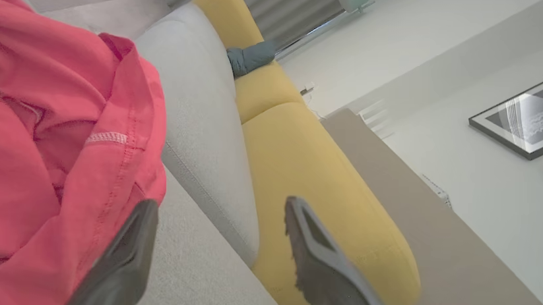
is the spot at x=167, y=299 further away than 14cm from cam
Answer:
yes
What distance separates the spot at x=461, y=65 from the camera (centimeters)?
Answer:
207.6cm
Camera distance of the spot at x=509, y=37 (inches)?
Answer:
80.5in
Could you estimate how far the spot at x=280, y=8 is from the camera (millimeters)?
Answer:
3642mm
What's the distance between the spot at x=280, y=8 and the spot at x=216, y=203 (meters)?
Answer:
3.384m
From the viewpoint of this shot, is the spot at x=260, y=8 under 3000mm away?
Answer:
no
